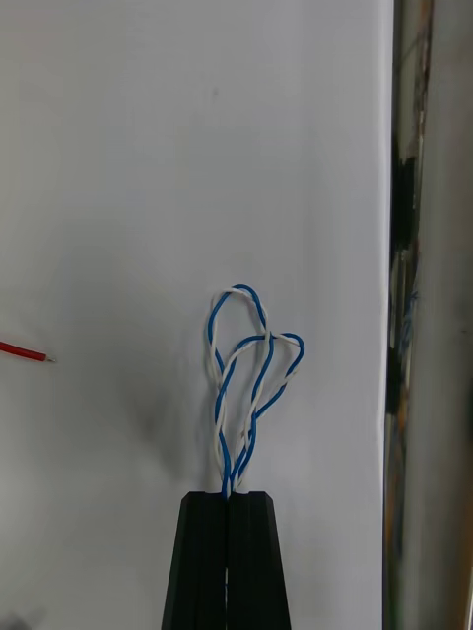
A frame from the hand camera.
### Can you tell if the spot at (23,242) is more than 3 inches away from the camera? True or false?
True.

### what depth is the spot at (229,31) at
3.4 inches.

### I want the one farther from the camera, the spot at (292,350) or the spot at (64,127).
The spot at (292,350).

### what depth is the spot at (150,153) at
3.6 inches.

